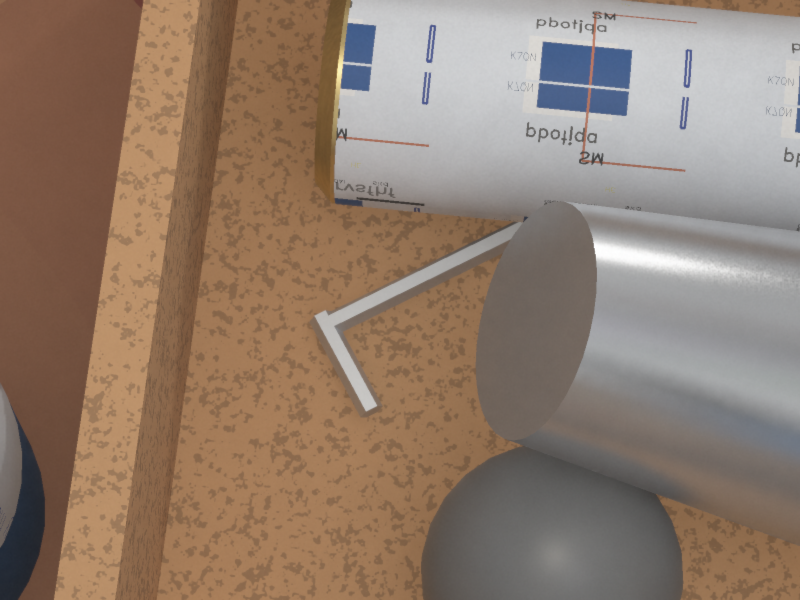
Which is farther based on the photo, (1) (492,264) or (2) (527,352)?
(1) (492,264)

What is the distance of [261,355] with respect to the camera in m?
0.589

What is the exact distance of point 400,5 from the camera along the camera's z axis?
561 mm

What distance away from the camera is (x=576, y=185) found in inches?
22.01

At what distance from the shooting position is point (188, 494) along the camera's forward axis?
1.897 feet

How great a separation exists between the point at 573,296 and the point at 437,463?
9.5 cm

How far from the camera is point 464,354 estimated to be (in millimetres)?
590

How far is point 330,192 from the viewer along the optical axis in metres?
0.570

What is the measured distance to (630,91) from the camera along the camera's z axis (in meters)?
0.552

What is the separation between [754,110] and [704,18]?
0.027 m

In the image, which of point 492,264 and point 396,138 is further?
point 492,264

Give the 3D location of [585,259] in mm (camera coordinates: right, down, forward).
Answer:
(37, -8, 497)

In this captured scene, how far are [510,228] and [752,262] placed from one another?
0.323ft

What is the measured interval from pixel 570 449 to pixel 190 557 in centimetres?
11.1

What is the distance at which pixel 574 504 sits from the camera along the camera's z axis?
0.521m

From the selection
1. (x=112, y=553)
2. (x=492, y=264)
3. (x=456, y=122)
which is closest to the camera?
(x=112, y=553)

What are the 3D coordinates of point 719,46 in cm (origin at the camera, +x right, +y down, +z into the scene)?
(7.1, -5.6, 55.6)

